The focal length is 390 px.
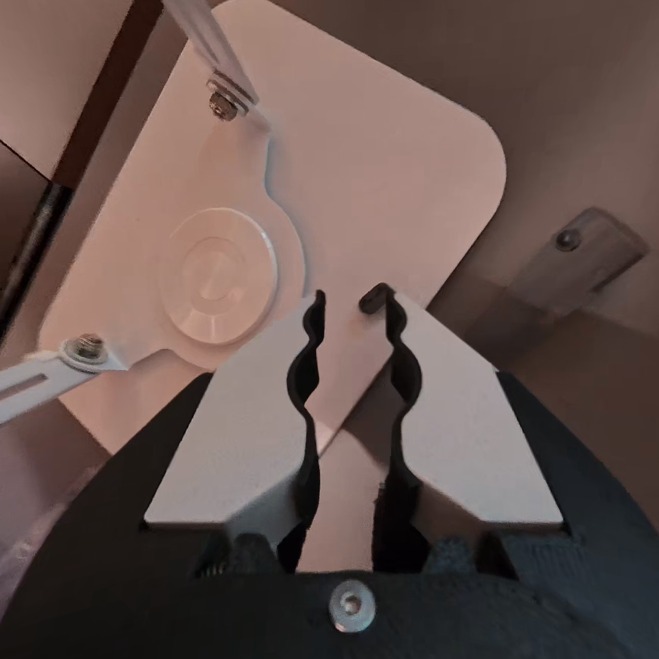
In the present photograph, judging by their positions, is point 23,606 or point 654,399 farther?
point 654,399

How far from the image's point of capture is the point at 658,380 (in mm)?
127

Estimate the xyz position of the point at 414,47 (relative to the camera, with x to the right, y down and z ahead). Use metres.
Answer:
(0.037, -0.116, 0.159)

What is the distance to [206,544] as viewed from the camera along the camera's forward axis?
61 millimetres

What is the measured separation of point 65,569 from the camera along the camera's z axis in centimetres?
5.9

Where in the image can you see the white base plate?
[393,173]

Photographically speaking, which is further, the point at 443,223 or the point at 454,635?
the point at 443,223

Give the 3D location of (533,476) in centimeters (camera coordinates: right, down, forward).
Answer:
(3.7, 2.6, 6.6)

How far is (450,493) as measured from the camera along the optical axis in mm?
65

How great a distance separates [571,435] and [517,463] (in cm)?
1.5

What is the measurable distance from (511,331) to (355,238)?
73mm

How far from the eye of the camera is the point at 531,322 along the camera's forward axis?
137mm

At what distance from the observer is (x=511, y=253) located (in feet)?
0.48

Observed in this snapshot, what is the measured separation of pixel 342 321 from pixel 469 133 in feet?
0.29

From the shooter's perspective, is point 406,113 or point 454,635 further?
point 406,113

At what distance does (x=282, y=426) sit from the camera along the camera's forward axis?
80mm

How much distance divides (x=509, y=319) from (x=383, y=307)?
5.0 centimetres

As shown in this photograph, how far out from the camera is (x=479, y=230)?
0.15 metres
